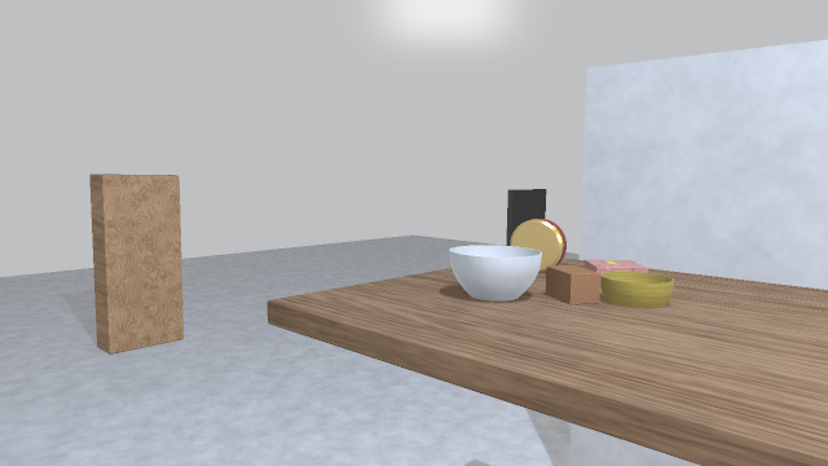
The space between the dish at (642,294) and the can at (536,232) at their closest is 14.5cm.
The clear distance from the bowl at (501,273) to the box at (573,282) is 1.4cm.
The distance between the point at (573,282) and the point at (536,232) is 22.5cm.
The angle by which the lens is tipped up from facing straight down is 84 degrees.
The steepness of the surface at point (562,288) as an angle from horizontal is 90 degrees.
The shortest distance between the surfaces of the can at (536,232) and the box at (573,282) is 13.6cm.
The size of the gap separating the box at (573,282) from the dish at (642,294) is 1.0cm.
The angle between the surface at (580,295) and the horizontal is 90 degrees.
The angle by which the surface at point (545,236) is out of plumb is 0 degrees.
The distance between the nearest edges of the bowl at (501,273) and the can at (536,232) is 13.8cm.
